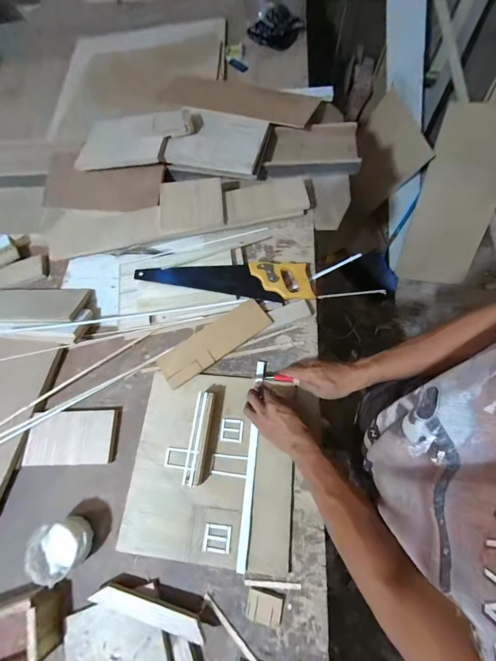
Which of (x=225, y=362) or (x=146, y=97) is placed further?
(x=146, y=97)

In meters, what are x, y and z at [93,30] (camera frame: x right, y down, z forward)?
(-0.696, -1.348, 1.248)

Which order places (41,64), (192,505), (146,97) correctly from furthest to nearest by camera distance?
(41,64)
(146,97)
(192,505)

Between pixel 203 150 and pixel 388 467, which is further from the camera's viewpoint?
pixel 203 150

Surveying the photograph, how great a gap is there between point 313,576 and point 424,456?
1.153ft

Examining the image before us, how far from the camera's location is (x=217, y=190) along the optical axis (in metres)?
0.720

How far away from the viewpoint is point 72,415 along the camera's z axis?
0.587m

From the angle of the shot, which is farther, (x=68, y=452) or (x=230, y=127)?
(x=230, y=127)

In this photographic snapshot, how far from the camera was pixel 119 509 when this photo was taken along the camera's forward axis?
540 mm

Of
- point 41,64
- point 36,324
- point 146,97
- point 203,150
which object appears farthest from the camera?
point 41,64

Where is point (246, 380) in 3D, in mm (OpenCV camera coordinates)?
(-4, 108, 605)

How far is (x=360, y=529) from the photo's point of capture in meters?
0.310

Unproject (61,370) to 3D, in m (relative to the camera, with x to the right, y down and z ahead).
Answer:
(-0.428, 0.093, 0.639)

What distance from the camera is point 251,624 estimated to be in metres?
0.457

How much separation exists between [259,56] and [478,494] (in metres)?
1.371

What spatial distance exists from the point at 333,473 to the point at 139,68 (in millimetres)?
1264

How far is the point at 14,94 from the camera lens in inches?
45.88

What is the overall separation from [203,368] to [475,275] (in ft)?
5.299

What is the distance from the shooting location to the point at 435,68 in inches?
50.55

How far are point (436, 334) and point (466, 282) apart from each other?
1.406m

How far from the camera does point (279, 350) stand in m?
0.620

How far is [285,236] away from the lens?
2.383 ft

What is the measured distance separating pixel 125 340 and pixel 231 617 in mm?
556
